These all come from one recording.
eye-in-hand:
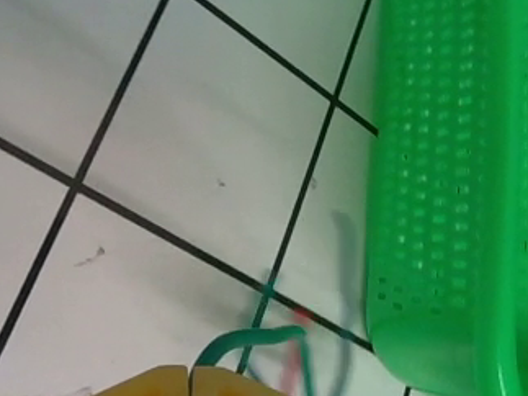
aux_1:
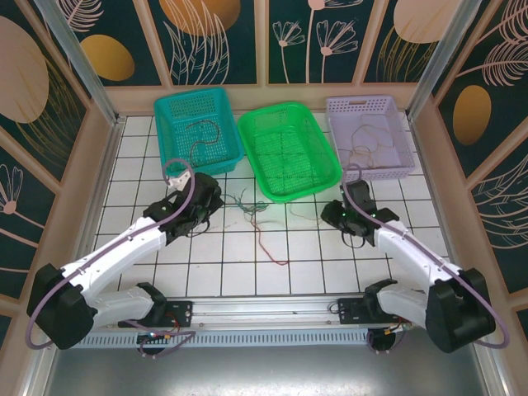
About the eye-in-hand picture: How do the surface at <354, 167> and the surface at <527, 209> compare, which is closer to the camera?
The surface at <354, 167> is closer.
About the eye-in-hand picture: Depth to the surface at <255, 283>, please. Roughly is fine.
It's 11 inches away.
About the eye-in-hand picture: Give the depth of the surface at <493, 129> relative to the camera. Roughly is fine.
Roughly 9 inches.
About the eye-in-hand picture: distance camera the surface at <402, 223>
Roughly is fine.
It's about 12 inches away.
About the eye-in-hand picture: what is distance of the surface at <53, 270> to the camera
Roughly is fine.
Roughly 9 inches.
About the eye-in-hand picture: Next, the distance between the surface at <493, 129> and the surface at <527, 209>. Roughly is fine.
approx 7 inches
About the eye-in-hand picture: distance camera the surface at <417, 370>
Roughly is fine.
Approximately 12 inches.
